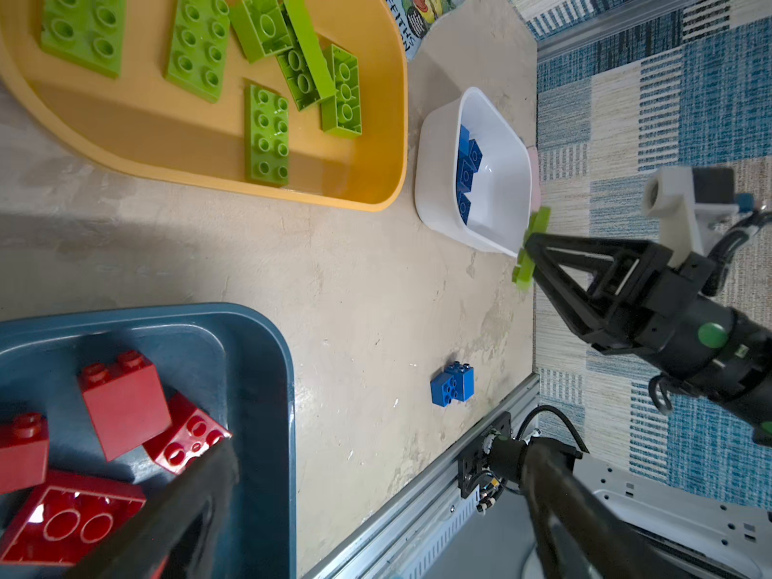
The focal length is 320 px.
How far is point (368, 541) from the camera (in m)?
0.35
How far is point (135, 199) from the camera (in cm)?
19.6
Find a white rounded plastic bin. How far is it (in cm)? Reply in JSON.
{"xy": [501, 187], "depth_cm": 54.4}
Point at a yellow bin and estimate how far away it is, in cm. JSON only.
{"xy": [131, 121], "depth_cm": 19.0}
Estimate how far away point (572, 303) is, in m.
0.25
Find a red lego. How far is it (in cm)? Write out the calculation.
Position in the image: (122, 389)
Opposite edges: (112, 364), (141, 443)
Span in pixels = √((141 − 112)² + (443 − 364)²) = 84 px
True span ≈ 4.3 cm
Depth = focal length × true span ÷ span in pixels = 320 × 4.3 ÷ 84 = 16.4 cm
